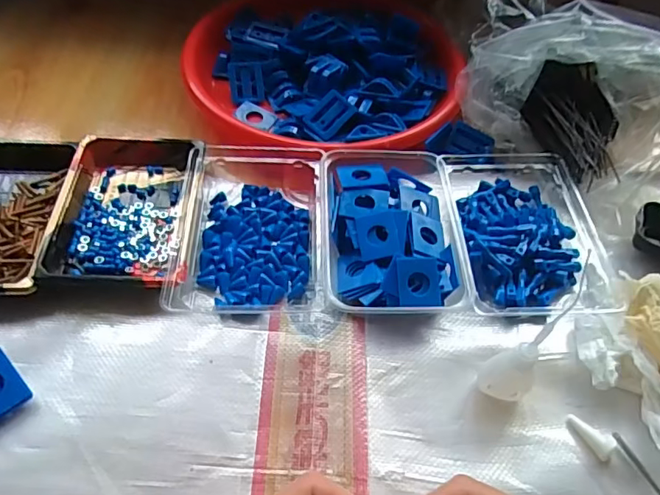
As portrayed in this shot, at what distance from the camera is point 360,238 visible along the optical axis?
0.43 metres

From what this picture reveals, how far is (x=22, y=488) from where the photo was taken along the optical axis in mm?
327

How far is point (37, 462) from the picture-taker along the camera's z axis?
1.108 ft

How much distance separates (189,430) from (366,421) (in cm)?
11.9

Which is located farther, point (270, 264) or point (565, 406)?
point (270, 264)

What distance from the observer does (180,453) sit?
1.127ft

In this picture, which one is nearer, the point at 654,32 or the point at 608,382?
the point at 608,382

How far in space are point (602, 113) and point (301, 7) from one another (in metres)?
0.37

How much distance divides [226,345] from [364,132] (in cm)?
23.7

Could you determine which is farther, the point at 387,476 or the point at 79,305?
the point at 79,305

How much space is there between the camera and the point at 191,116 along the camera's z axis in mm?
555

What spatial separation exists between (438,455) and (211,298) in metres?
0.20

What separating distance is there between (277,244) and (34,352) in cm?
19.5

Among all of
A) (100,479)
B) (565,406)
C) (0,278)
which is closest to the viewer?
(100,479)

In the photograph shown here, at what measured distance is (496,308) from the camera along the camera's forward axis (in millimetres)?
417

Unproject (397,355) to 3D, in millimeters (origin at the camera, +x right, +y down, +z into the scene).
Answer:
(51, 81, 393)

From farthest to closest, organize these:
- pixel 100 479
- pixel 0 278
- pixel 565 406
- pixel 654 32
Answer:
pixel 654 32
pixel 0 278
pixel 565 406
pixel 100 479

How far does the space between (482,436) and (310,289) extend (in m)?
0.17

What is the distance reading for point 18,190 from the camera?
0.47 metres

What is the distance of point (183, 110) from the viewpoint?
56.5 cm

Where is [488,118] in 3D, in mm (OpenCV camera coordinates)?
(165, -134, 537)

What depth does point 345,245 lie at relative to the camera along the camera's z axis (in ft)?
1.44

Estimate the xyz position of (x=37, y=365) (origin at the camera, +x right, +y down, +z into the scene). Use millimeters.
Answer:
(-207, 84, 377)
